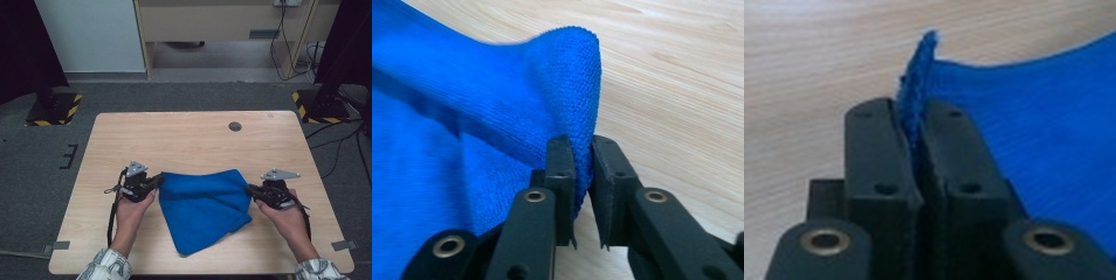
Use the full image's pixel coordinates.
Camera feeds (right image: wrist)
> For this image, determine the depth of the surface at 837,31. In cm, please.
roughly 22.7 cm
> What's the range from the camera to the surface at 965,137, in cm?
roughly 9.9 cm
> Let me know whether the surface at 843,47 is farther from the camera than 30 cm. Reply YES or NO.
NO
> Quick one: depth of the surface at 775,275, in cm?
roughly 6.5 cm
